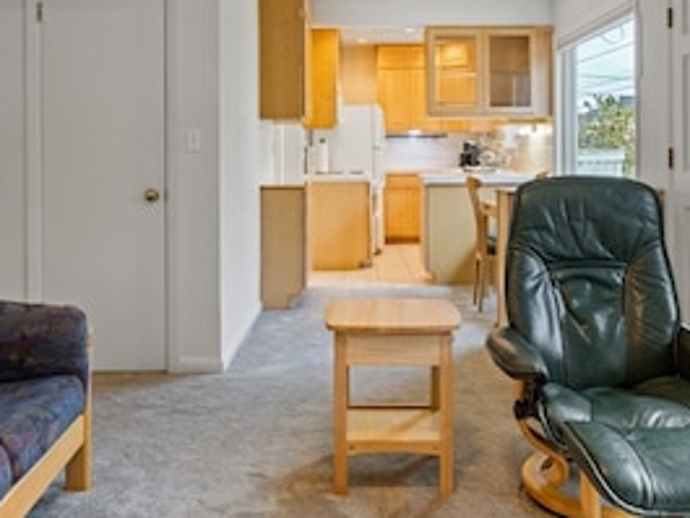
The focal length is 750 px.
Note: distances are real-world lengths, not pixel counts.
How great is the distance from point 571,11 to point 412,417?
392cm

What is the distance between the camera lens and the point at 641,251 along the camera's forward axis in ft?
8.50

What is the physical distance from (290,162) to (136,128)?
2.89 meters

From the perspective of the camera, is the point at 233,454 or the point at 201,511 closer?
the point at 201,511

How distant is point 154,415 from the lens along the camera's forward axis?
3295mm

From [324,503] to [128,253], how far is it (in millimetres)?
1902

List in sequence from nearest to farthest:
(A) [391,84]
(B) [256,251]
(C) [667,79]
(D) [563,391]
(D) [563,391] → (C) [667,79] → (B) [256,251] → (A) [391,84]

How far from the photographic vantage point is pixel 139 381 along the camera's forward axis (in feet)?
12.4

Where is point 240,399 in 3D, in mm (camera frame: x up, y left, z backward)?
(-621, 467, -3484)

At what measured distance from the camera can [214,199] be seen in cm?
380

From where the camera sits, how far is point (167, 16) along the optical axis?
12.1 ft

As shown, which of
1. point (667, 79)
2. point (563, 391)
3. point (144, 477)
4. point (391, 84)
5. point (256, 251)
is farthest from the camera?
point (391, 84)

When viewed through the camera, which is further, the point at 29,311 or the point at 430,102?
the point at 430,102

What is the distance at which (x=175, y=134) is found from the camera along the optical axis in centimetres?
376

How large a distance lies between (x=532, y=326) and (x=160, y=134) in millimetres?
2187

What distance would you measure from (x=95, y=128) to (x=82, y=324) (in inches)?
64.3

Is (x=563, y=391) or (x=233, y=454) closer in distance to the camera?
(x=563, y=391)

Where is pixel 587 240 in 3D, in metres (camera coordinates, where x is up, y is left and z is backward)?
(0.07, -0.85, -2.61)

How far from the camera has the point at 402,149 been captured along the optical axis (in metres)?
8.36

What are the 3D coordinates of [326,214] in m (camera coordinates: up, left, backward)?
(0.44, 0.17, -7.03)

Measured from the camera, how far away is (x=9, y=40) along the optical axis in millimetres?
3725

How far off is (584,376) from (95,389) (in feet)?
7.50

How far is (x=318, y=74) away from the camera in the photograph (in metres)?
6.11
